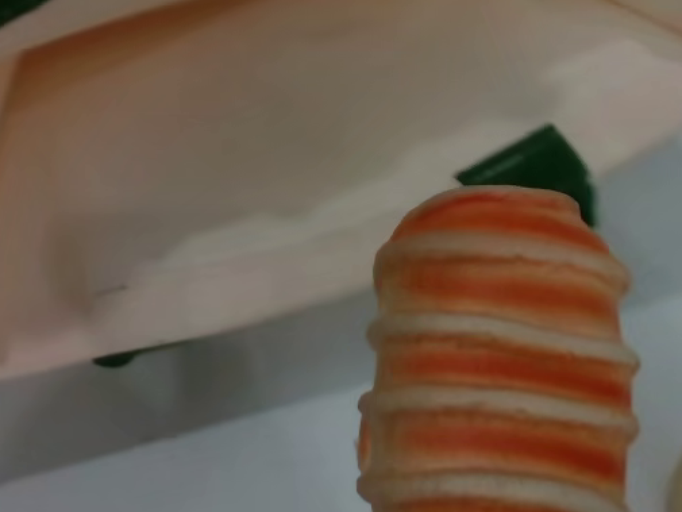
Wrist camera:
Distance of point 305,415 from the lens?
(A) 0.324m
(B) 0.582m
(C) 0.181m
A
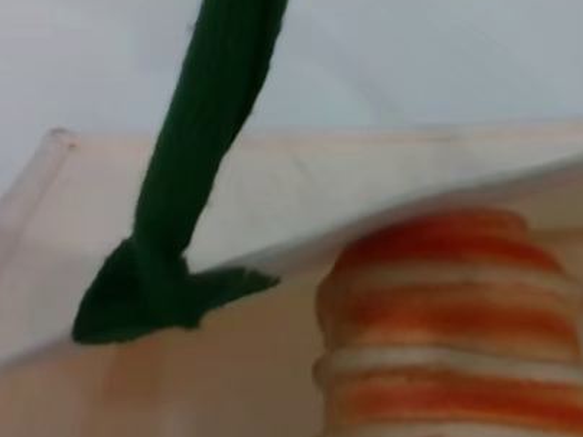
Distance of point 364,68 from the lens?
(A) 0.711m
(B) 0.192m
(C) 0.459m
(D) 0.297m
C
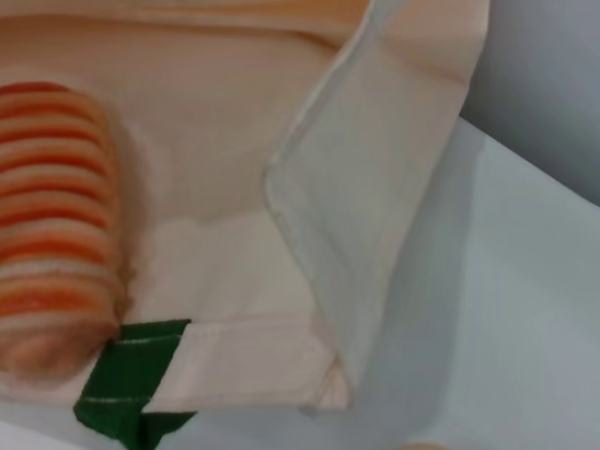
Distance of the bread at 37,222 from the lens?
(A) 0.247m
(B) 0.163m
A
